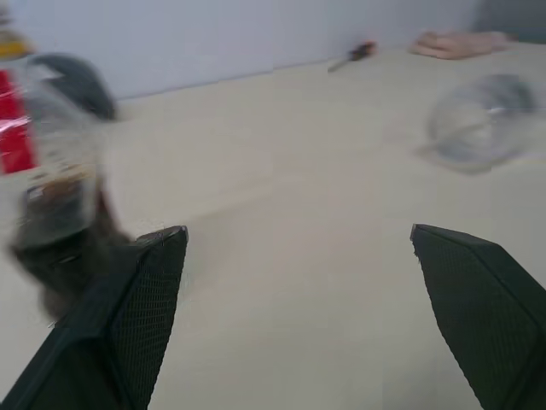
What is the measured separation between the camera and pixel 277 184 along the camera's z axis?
286 millimetres

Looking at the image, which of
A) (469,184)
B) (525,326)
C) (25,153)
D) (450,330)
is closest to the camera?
(525,326)

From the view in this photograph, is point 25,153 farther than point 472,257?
Yes

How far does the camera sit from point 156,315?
0.250ft

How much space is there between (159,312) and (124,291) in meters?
0.017

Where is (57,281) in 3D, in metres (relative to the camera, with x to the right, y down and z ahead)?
(-0.093, 0.033, 0.144)

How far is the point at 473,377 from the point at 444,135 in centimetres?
30.7

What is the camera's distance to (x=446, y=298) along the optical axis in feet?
0.272

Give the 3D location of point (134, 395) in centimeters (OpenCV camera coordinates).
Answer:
(-2.7, 3.7, 6.4)

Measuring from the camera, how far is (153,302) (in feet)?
0.244

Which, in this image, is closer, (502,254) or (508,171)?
(502,254)

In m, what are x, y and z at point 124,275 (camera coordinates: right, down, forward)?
(-0.030, 0.014, 0.067)

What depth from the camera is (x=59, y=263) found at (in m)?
0.140

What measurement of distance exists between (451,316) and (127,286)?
7.4cm

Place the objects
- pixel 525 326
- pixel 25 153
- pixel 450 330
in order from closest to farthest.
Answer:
1. pixel 525 326
2. pixel 450 330
3. pixel 25 153

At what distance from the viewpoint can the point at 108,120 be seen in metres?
0.453

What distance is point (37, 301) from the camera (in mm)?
194

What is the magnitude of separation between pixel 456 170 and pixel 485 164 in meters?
0.028

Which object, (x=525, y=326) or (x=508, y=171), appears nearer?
(x=525, y=326)

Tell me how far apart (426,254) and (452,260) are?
14mm

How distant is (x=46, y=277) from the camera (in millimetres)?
142

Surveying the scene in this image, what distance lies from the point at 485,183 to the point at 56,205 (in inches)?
11.45

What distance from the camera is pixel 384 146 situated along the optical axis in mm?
329
